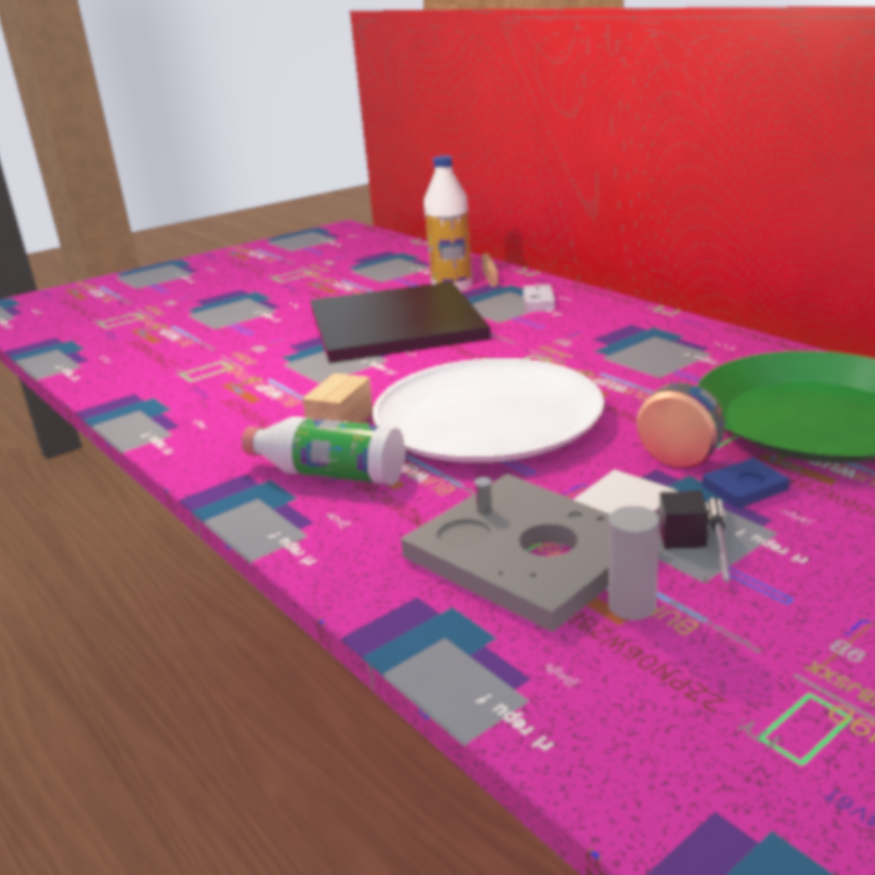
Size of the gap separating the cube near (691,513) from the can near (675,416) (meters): 0.09 meters
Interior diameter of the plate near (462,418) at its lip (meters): 0.25 meters
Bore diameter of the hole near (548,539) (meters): 0.05 meters
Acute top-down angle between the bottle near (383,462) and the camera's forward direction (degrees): 67°
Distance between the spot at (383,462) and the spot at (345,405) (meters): 0.15 meters
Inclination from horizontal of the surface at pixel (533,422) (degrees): 0°
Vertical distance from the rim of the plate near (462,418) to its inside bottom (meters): 0.02 meters
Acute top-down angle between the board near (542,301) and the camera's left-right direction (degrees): 88°
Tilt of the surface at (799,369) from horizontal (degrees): 37°
